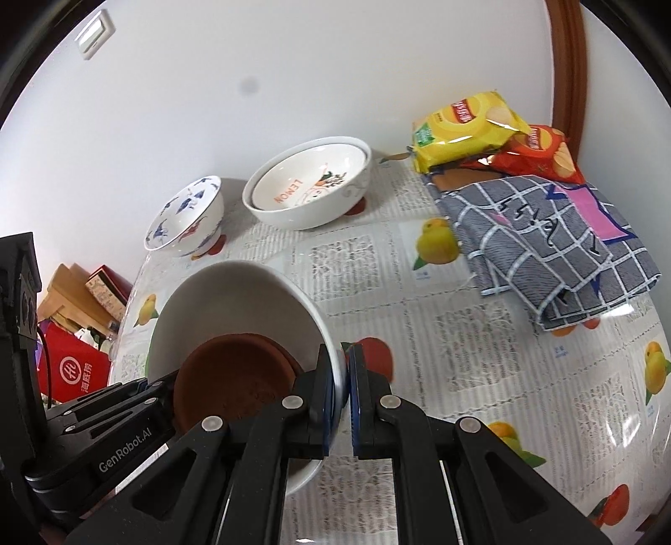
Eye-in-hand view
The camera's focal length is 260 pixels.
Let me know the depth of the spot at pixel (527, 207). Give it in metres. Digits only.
0.230
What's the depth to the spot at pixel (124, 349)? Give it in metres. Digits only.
0.347
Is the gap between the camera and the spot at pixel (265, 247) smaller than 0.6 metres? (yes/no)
yes
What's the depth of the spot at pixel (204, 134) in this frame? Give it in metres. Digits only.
0.366
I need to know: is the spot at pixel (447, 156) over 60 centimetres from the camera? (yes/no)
no
